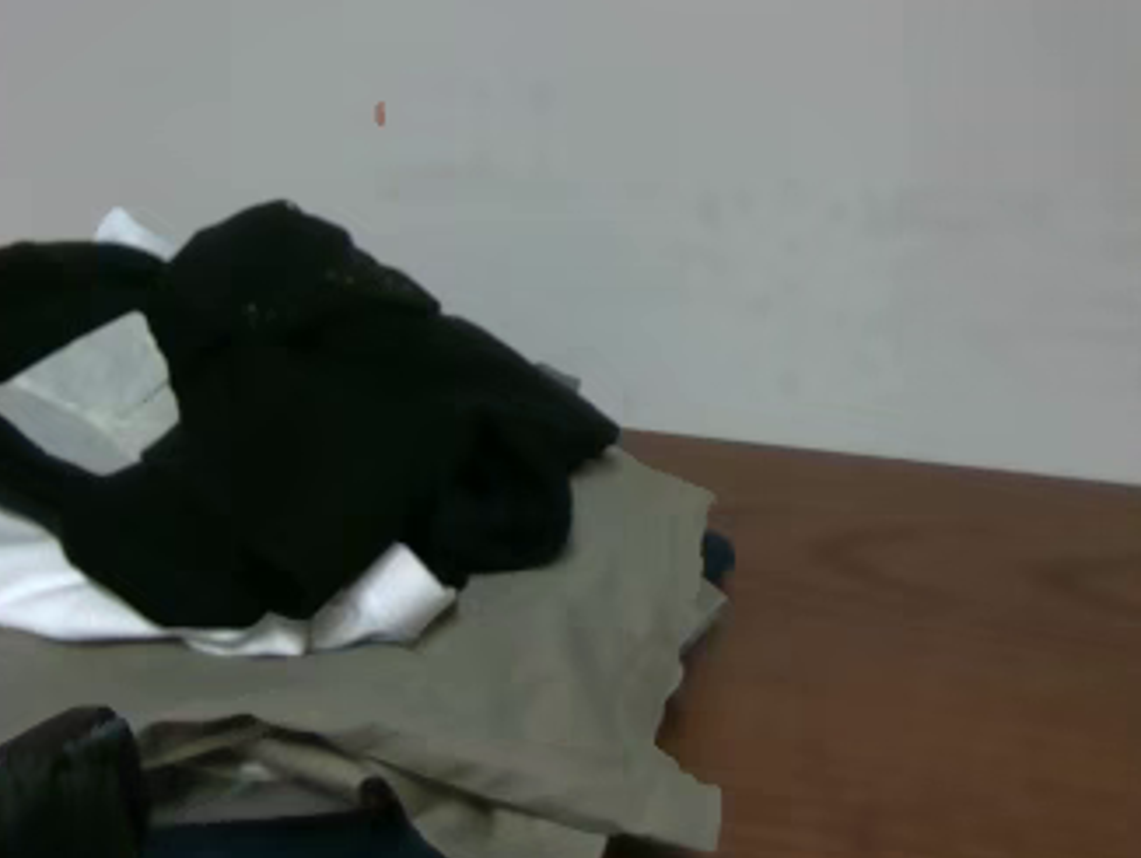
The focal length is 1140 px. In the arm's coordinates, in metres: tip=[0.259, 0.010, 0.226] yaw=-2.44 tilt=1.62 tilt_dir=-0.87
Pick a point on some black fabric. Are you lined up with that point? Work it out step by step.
Black fabric: at (372, 432)
Where the gripper would land if it went straight down: below the picture
Offset right in the picture: about -0.089 m
Offset up in the picture: about 0.252 m
Picture right, in the arm's axes = (cos(yaw), sin(yaw)) = (cos(-2.44), sin(-2.44)) = (-0.764, -0.645)
Picture up, in the arm's axes = (-sin(yaw), cos(yaw)) = (0.645, -0.764)
Move = offset right * picture right + offset up * picture up = -0.089 * (-0.764, -0.645) + 0.252 * (0.645, -0.764) = (0.231, -0.135) m
Target = tip + move = (0.259, 0.010) + (0.231, -0.135) = (0.490, -0.125) m
Length of the move = sqrt(0.231^2 + (-0.135)^2) = 0.268 m
Lined up (within 0.02 m)? 0.268 >= 0.02, so no
